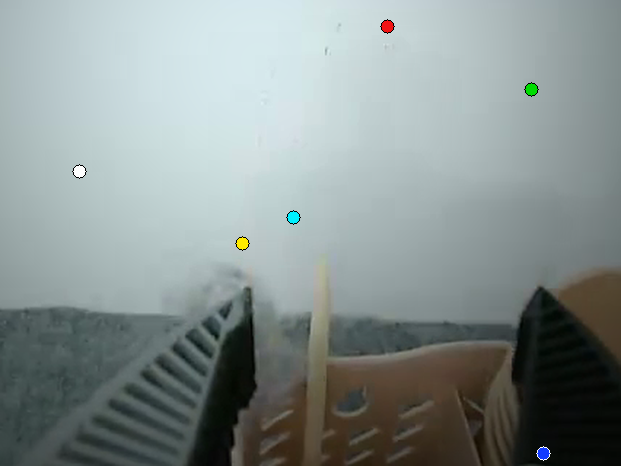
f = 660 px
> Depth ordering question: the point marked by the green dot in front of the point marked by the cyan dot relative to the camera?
yes
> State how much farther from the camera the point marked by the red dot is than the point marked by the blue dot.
19.7 cm
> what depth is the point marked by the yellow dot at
37.3 cm
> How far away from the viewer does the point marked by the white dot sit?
33.0 cm
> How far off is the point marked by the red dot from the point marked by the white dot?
16.7 cm
